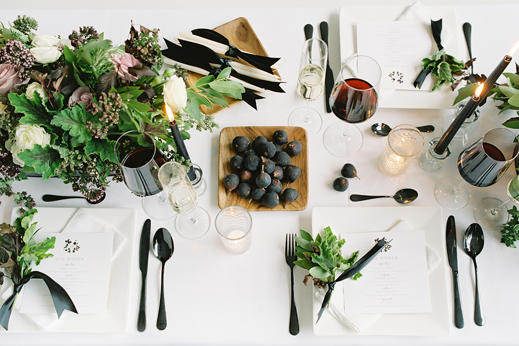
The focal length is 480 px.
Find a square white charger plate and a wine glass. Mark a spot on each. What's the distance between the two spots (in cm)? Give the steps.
Square white charger plate: at (382, 224), depth: about 97.4 cm
Wine glass: at (352, 104), depth: about 88.6 cm
Gap across the image: about 24.8 cm
Depth gap = 97.4 - 88.6 = 8.8 cm
Straight-line distance = sqrt(gap across the image^2 + depth gap^2) = sqrt(24.8^2 + 8.8^2) = 26.3 cm
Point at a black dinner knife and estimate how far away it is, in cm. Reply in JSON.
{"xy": [454, 269], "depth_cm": 94.4}
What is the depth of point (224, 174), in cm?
100.4
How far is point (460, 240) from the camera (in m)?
0.973
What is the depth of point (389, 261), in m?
0.945
